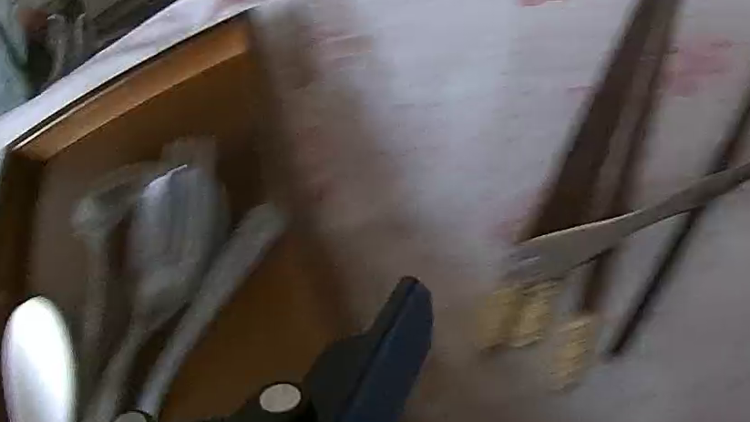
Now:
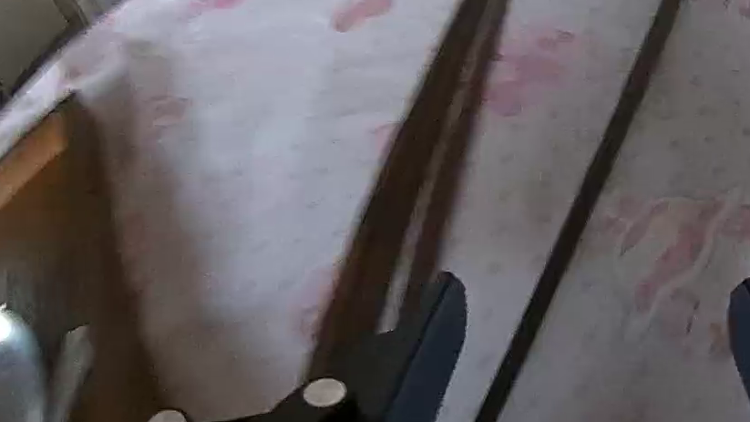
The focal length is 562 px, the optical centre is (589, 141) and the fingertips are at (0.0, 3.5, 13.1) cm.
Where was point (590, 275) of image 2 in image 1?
[746, 219]
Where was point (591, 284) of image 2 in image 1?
[748, 226]
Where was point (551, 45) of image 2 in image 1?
[716, 47]
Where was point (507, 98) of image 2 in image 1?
[682, 83]
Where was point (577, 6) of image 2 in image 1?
[736, 21]
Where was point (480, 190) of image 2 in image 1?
[664, 147]
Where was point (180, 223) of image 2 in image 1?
[368, 140]
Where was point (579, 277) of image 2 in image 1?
[734, 221]
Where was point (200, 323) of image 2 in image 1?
[393, 223]
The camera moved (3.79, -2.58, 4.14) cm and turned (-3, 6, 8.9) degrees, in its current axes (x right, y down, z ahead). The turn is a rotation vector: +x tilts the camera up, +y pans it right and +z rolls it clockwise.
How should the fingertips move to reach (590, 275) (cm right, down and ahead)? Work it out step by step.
In image 1: (746, 219)
Lens distortion: small
Corrected for the turn = (746, 219) rotated by (3, -6, -8.9) degrees = (691, 168)
Parallax in y = 168 − 275 = -107 px
Pixels from centre = 168 − 141 = 27 px
Depth = (focal length × move down − pixels from centre × move ahead) / parallax = (562 × (-2.58) − 27 × 4.14) / (-107) = (-1449.96 − 111.78) / (-107) = -1561.74 / (-107) = 14.6 cm
Right of the camera = (x − centre x) × depth / focal length = (590 − 589) × 14.6 / 562 = 0.0 cm
Down from the camera = (y − centre y) × depth / focal length = (275 − 141) × 14.6 / 562 = 3.5 cm
Offset = (right, down, depth) − fingertips = (0.0, 3.5, 14.6) − (0.0, 3.5, 13.1) = (0.0, 0.0, 1.5) cm
Would the fingertips close on that exact spot? maybe
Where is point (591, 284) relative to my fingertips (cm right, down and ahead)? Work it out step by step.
In image 1: (748, 226)
Lens distortion: small
Corrected for the turn = (748, 226) rotated by (3, -6, -8.9) degrees = (694, 174)
Parallax in y = 174 − 284 = -110 px
Pixels from centre = 174 − 141 = 33 px
Depth = (focal length × move down − pixels from centre × move ahead) / parallax = (562 × (-2.58) − 33 × 4.14) / (-110) = (-1449.96 − 136.62) / (-110) = -1586.58 / (-110) = 14.4 cm
Right of the camera = (x − centre x) × depth / focal length = (591 − 589) × 14.4 / 562 = 0.1 cm
Down from the camera = (y − centre y) × depth / focal length = (284 − 141) × 14.4 / 562 = 3.7 cm
Offset = (right, down, depth) − fingertips = (0.1, 3.7, 14.4) − (0.0, 3.5, 13.1) = (0.1, 0.2, 1.3) cm
Would the fingertips close on that exact spot? maybe
